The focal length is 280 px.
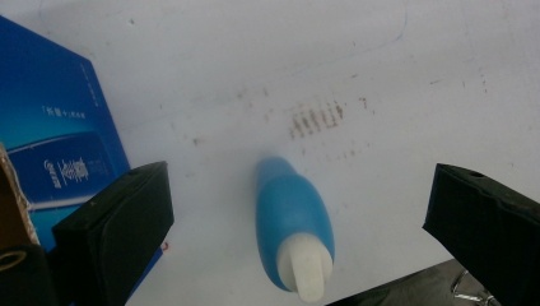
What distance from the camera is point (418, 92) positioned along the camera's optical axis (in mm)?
350

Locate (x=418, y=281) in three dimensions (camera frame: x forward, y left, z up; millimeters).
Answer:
(466, -252, -217)

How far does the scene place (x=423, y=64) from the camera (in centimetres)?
34.8

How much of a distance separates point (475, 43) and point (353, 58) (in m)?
0.162

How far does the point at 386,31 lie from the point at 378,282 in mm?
325

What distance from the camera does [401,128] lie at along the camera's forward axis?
35.2 centimetres

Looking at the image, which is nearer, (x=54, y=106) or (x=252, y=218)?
(x=54, y=106)

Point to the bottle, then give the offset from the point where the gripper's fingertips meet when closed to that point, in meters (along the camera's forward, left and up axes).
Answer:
(293, 230), offset (0.061, -0.005, -0.041)

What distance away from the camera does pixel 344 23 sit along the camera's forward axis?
33.5 centimetres

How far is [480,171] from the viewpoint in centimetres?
36.7

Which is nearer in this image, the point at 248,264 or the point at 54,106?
the point at 54,106

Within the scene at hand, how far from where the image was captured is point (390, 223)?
36.3 cm

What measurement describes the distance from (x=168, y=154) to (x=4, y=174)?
17.1cm

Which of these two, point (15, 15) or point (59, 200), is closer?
point (59, 200)

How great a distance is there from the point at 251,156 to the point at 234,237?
0.344ft

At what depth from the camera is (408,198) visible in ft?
1.186

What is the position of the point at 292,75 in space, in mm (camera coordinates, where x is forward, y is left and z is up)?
(336, -27, 94)

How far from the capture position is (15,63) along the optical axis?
0.201m
